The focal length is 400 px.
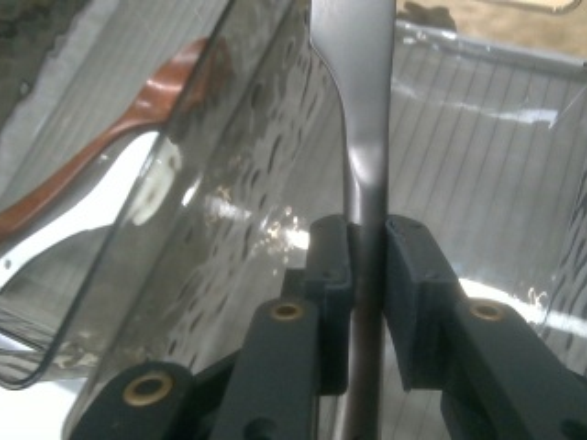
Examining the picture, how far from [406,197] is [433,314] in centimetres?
15.4

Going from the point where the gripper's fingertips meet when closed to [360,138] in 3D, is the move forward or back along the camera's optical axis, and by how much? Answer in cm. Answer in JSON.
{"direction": "back", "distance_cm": 2.8}

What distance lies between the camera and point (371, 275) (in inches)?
3.34

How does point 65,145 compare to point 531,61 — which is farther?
point 65,145

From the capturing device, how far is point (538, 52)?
21.9cm

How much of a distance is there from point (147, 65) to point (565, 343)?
29.2 cm

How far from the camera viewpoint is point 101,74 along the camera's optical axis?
0.29m

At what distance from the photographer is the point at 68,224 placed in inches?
9.20

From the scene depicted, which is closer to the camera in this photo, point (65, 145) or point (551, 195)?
point (551, 195)

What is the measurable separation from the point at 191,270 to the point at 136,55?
193 millimetres

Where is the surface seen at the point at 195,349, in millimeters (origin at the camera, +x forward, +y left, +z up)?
(194, 46, -62)

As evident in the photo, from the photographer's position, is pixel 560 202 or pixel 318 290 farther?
pixel 560 202

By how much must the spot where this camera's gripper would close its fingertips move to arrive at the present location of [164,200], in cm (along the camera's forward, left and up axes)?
(6.5, 7.4, 1.5)

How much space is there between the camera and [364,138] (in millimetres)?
83

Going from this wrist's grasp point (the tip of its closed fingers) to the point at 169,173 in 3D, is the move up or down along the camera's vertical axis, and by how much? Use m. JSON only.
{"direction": "up", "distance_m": 0.026}

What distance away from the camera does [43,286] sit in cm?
24.3

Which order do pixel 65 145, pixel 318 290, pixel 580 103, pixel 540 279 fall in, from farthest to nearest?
pixel 65 145, pixel 580 103, pixel 540 279, pixel 318 290

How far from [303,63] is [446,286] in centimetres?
16.3

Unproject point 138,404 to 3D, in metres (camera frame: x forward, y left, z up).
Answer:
(0.054, 0.020, -0.024)

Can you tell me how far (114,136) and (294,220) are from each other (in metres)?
0.12

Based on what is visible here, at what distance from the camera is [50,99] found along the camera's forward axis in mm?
290

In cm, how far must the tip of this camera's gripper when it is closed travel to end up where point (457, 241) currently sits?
11.0

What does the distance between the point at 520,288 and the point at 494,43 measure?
0.481 ft

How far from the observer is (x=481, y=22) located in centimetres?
22.2

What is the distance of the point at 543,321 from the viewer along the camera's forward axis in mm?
177

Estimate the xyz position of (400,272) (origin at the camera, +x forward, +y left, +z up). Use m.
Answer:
(0.075, -0.021, -0.010)

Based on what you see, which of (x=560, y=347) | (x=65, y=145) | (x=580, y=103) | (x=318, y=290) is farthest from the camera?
(x=65, y=145)
